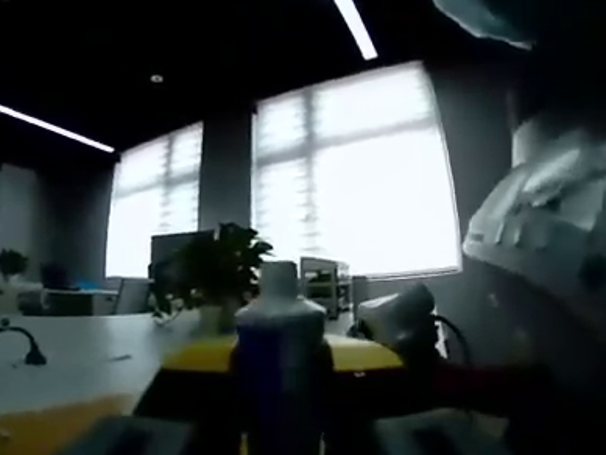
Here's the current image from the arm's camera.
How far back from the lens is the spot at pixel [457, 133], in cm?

249.5 centimetres

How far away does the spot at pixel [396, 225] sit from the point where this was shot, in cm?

267.2 centimetres

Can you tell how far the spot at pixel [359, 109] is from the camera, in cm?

296.4 centimetres

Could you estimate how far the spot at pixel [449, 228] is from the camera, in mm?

2477 millimetres

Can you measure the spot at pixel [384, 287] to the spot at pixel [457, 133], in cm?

142.9 centimetres

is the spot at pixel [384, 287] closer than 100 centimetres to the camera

no

